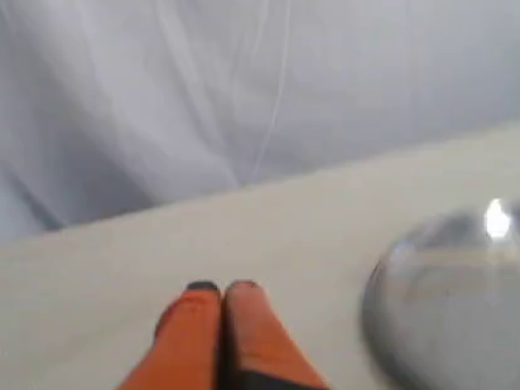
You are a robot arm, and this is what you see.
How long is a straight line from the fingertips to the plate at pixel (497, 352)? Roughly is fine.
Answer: 35 centimeters
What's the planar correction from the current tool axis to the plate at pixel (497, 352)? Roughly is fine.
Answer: right by 18 centimeters; down by 19 centimeters
